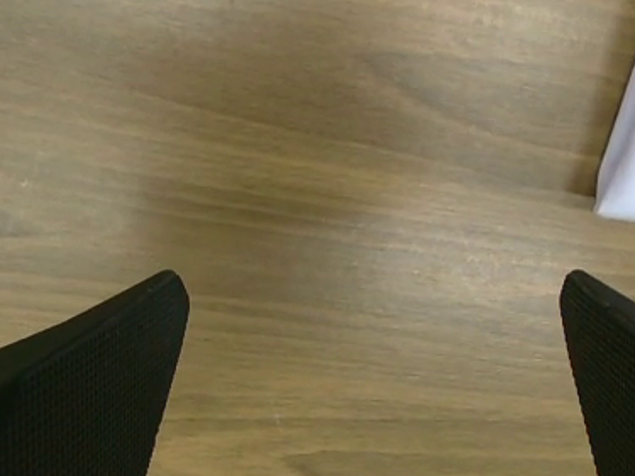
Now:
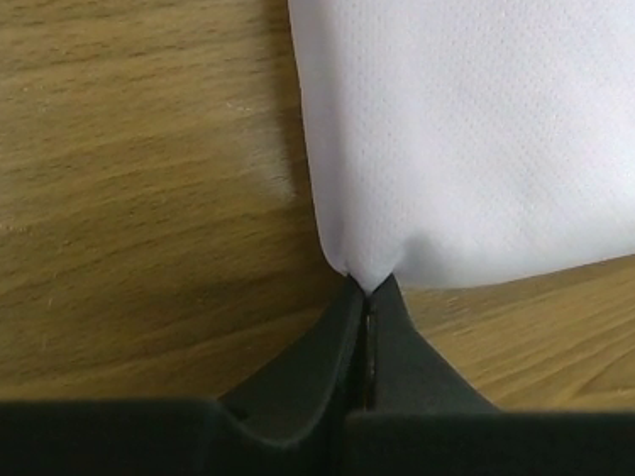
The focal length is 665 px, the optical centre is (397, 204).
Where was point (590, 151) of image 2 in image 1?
out of view
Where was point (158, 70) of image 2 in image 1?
out of view
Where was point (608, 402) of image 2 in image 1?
out of view
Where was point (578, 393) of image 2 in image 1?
out of view
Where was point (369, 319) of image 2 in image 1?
on the gripper
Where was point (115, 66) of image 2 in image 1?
out of view
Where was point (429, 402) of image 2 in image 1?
on the gripper
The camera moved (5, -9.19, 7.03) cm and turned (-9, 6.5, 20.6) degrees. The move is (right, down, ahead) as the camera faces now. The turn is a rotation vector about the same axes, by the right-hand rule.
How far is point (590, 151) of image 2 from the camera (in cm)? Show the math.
Same point in image 1: out of view, so can't triangulate
Depth ≈ 14.9 cm
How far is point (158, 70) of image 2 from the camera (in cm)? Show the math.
Same point in image 1: out of view, so can't triangulate
Depth ≈ 12.1 cm
